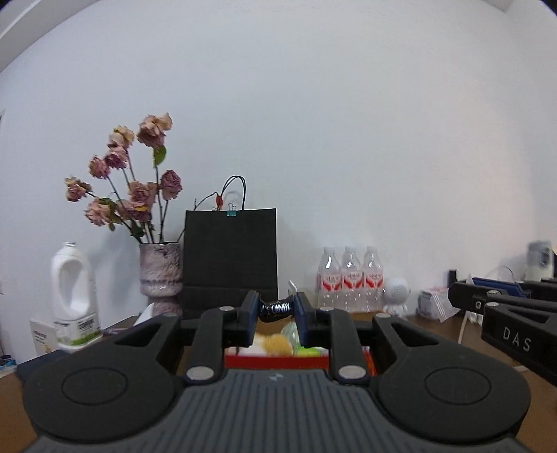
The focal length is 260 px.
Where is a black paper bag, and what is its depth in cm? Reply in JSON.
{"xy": [230, 258], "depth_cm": 64.9}
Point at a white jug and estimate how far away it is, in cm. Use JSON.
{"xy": [73, 296], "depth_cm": 41.7}
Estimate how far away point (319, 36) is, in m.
0.776
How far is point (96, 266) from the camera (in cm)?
78.4
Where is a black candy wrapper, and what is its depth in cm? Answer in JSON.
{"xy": [277, 309], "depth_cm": 13.4}
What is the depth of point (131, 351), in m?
0.062
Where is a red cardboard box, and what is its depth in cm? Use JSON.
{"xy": [275, 361], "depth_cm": 35.4}
